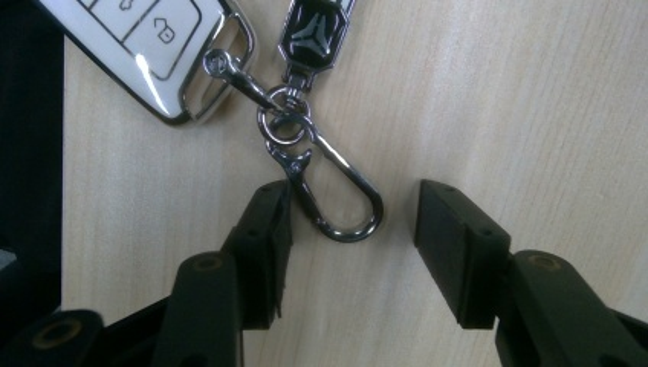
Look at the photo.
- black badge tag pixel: (314, 29)
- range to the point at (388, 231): 11.1 centimeters
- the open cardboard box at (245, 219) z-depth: open cardboard box not found
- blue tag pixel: not found
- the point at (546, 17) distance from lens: 9.2 centimeters
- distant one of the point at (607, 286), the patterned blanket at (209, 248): can't see any patterned blanket
